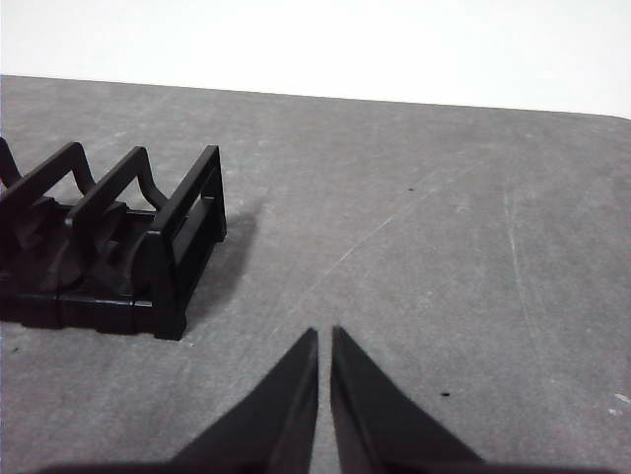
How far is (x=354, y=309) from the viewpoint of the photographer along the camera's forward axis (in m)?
0.304

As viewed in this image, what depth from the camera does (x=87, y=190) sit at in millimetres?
334

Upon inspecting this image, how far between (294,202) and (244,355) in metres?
0.185

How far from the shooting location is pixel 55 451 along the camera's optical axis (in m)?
0.212

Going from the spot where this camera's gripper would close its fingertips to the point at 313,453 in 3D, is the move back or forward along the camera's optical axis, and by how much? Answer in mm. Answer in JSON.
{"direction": "forward", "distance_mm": 95}

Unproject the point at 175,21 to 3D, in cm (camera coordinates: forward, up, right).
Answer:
(64.9, 31.1, -21.4)

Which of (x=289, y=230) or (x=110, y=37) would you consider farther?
(x=110, y=37)

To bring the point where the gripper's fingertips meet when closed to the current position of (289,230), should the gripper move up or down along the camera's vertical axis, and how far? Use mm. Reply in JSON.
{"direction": "up", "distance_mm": 34}

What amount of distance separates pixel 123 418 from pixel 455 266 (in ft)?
0.818

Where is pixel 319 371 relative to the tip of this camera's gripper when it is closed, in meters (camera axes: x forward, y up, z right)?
(0.136, -0.050, -0.003)

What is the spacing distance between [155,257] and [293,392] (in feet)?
0.583

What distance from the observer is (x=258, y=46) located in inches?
25.98

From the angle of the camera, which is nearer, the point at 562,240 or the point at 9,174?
the point at 9,174

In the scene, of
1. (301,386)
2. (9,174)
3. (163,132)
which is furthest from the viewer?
(163,132)

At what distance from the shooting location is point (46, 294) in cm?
26.7

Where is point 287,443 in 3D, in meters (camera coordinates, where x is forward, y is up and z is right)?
(0.076, -0.035, -0.006)

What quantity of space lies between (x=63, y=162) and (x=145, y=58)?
0.443 metres

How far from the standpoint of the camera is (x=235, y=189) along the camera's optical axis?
1.432 feet

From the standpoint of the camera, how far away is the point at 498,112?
0.675 m

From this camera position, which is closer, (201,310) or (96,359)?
(96,359)

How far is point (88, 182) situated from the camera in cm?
33.5

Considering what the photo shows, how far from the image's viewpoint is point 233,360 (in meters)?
0.263

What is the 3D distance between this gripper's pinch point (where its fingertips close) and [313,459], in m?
0.122

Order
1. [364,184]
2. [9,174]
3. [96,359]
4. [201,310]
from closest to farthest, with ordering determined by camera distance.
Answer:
[96,359] → [201,310] → [9,174] → [364,184]

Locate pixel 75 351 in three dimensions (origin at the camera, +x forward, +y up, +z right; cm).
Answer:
(26.3, -6.8, -14.6)

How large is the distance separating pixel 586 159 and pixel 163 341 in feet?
1.688

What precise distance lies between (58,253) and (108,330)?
0.069 metres
